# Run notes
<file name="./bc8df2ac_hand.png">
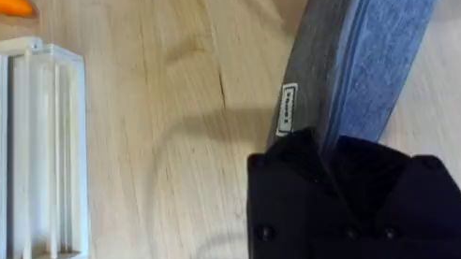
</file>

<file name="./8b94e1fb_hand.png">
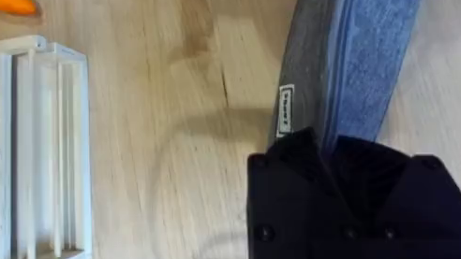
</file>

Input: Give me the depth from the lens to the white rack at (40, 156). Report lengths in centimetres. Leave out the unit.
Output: 29.0
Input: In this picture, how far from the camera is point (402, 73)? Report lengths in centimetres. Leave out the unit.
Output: 26.5
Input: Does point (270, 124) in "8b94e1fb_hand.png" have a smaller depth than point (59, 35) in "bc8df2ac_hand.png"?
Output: Yes.
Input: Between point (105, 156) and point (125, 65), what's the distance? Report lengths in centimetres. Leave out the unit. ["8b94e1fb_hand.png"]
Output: 8.6
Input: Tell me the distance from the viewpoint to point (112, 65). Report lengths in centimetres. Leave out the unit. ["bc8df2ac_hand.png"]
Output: 31.6
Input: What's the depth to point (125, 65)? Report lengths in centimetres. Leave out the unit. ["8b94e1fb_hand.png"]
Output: 31.5
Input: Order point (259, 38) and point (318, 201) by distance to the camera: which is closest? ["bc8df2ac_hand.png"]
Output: point (318, 201)
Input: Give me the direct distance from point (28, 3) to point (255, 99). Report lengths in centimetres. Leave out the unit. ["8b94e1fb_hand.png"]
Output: 23.0
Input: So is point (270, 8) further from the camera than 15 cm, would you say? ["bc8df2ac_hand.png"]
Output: Yes.
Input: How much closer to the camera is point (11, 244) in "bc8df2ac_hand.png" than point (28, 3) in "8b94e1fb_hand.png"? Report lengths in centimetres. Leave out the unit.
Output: 4.6
